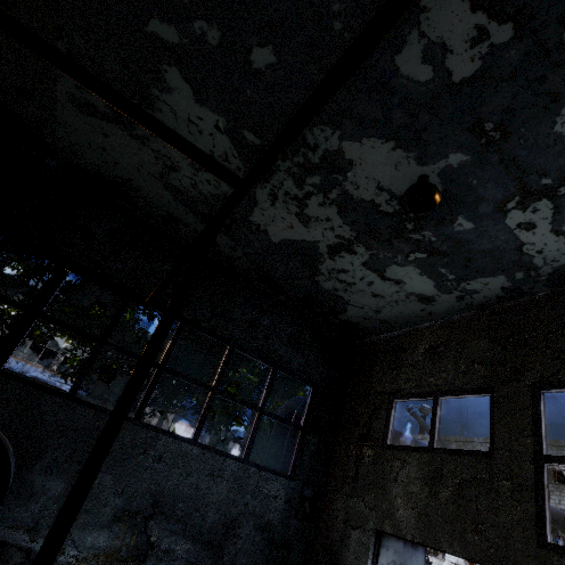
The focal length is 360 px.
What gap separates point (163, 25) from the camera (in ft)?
16.3

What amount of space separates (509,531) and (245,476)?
17.0ft

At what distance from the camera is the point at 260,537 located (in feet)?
25.8

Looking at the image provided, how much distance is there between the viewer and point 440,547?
19.8 feet

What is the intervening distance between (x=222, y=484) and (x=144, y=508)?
1612 mm

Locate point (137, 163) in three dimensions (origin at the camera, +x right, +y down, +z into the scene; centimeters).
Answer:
(-286, -234, 740)

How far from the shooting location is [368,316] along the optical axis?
9.66 meters

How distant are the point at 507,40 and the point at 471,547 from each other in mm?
7124

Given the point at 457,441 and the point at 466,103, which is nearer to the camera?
the point at 466,103

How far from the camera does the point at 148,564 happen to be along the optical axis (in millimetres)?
6735

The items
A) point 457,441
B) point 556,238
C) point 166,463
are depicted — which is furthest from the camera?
point 457,441

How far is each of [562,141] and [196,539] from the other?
915 cm

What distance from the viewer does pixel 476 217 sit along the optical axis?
591cm

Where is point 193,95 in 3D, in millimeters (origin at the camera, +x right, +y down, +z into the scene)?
(-1352, -2836, 5690)

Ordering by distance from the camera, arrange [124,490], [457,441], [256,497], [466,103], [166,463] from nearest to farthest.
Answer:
[466,103] < [124,490] < [166,463] < [256,497] < [457,441]

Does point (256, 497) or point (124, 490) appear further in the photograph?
point (256, 497)

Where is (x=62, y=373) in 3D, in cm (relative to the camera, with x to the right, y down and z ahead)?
(-678, 280, 1137)

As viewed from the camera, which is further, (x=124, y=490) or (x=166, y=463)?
(x=166, y=463)

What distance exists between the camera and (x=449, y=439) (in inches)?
1267

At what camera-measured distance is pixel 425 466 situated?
7071mm

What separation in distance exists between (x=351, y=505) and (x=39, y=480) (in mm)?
6280

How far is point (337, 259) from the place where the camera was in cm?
799

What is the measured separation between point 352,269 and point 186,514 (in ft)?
20.2
